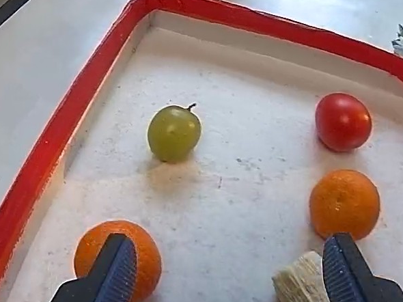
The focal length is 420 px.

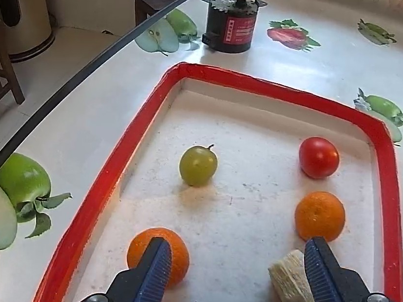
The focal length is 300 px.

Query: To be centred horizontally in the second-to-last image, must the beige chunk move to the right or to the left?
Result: left
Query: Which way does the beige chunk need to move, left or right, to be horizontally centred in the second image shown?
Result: left
